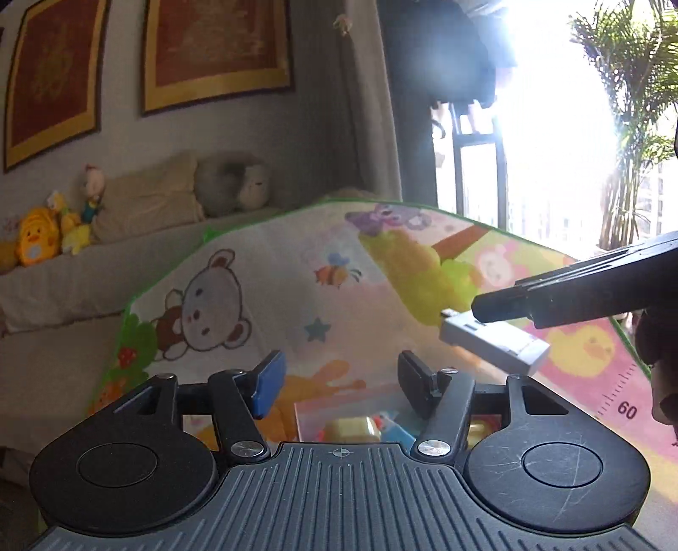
[INFO] depth to the point at column 579, row 113: 1.332m
[INFO] deeper object, the point at column 409, row 139 vs the point at column 132, row 322: The point at column 409, row 139
[INFO] distance from camera to the point at column 409, row 149: 1.094m
[INFO] estimated depth of the point at column 460, row 396: 0.083m
[INFO] direct distance the point at column 604, row 206–the point at column 579, row 113: 0.596m
[INFO] the point at column 315, row 70 z distance from camera: 1.210m
